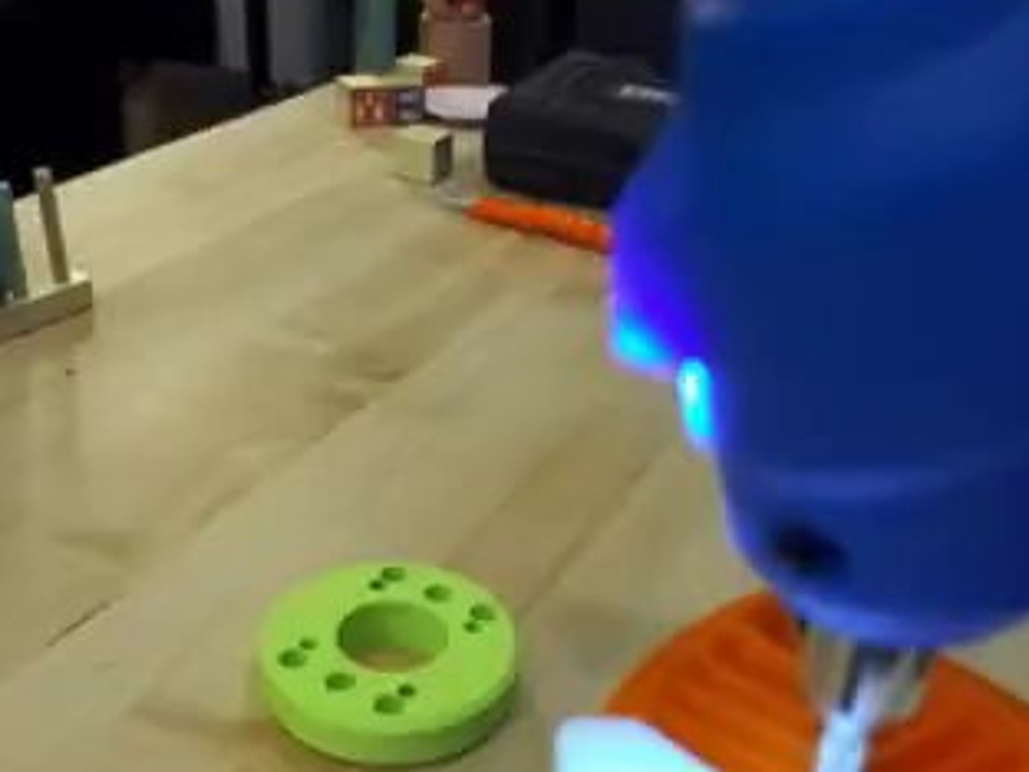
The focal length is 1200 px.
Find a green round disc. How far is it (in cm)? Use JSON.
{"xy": [387, 638], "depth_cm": 42.6}
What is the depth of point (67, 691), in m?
0.406
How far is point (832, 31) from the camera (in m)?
0.070
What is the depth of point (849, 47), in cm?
7.0
